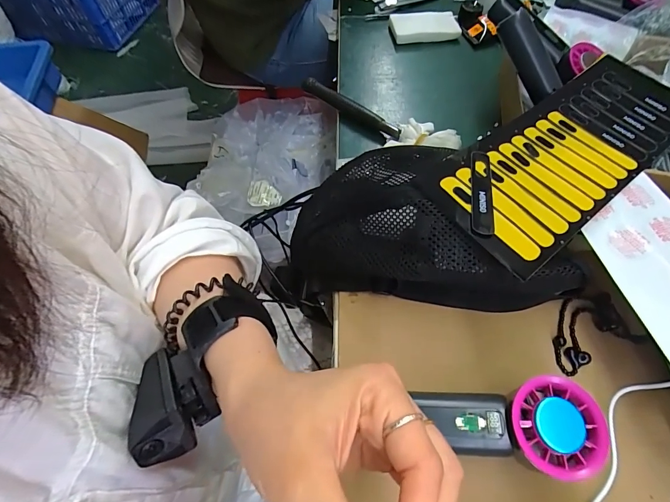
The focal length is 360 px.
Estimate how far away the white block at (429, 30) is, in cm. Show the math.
Opposite edges: (390, 29), (459, 25)
Actual span ~ 10.9 cm
Span in the image = sqrt((459 - 390)**2 + (29 - 25)**2) = 69 px
Depth = focal length * actual span / span in the image = 360 * 10.9 / 69 = 56.9 cm
